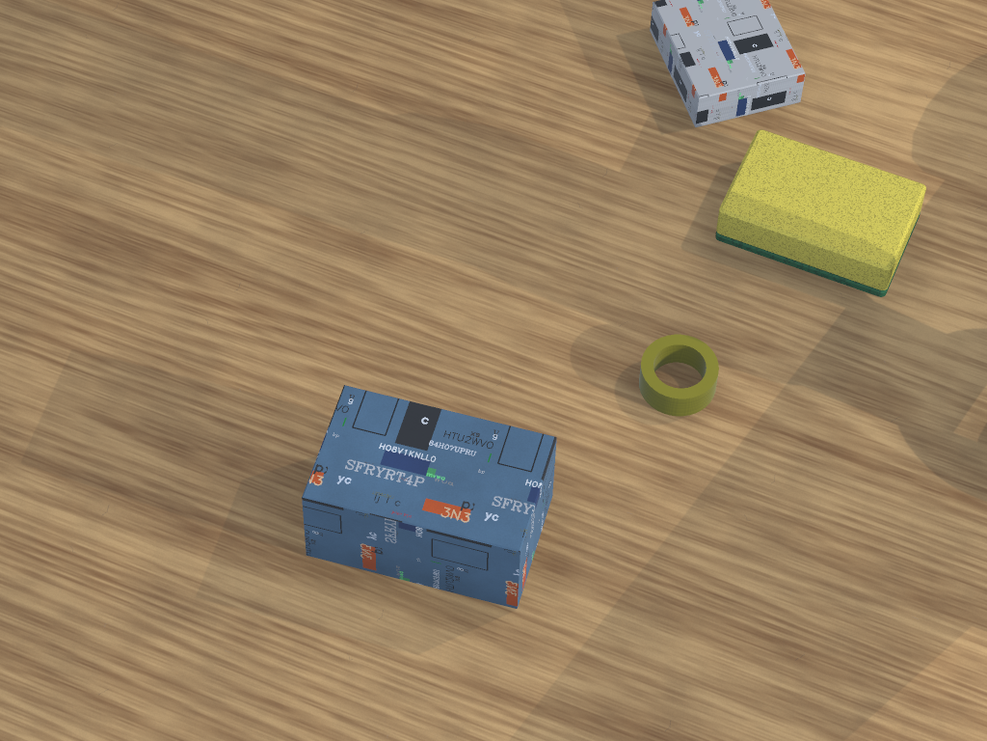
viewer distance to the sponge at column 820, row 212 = 1.64 meters
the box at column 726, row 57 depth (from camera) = 1.72 meters
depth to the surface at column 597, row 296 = 1.64 meters
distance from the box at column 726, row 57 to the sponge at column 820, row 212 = 0.14 meters
